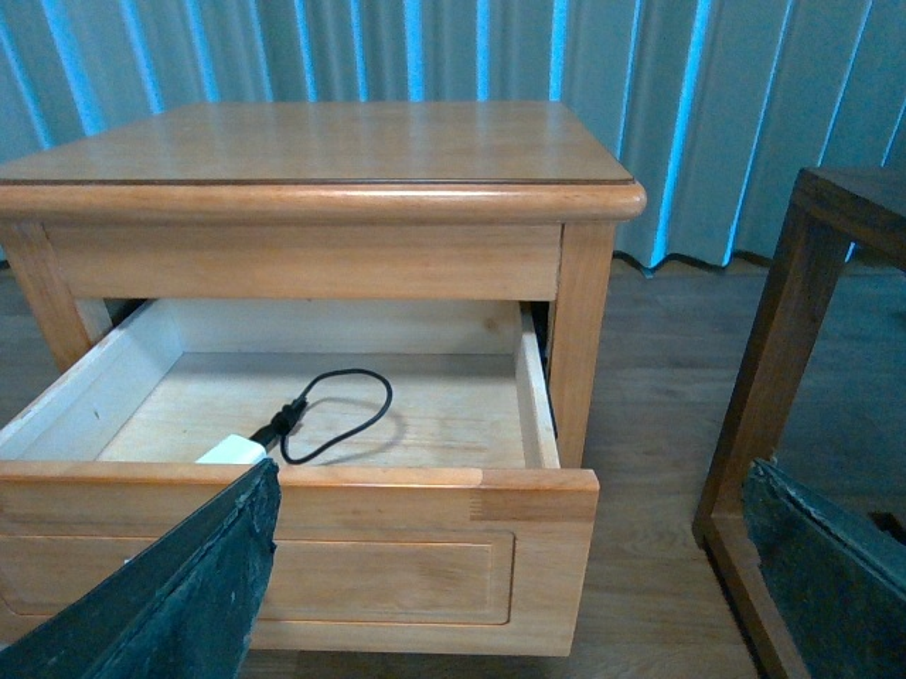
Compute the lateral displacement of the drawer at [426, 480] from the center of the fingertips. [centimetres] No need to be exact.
left: 2 cm

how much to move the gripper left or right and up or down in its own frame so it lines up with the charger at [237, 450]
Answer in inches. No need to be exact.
left: 7 in; down: 8 in

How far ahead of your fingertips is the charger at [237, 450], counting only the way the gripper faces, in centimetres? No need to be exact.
24 cm

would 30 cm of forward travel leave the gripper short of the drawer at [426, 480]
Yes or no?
no

